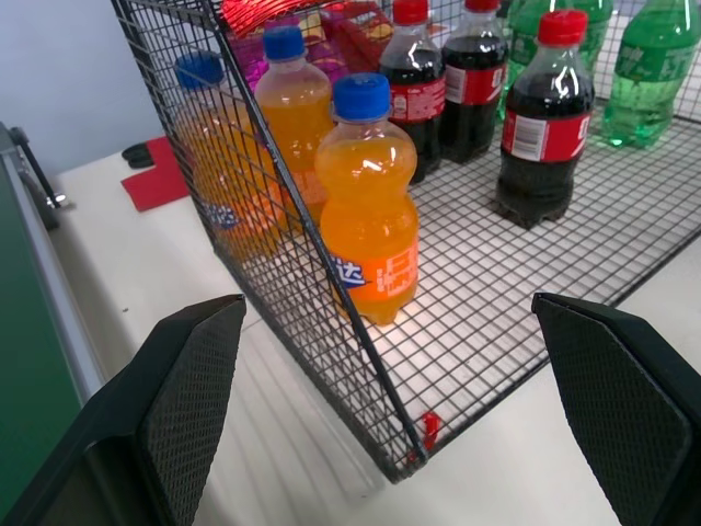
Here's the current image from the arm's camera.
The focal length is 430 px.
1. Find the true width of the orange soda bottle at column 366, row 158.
1.9 inches
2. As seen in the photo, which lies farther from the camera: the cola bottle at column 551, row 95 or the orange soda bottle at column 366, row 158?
the cola bottle
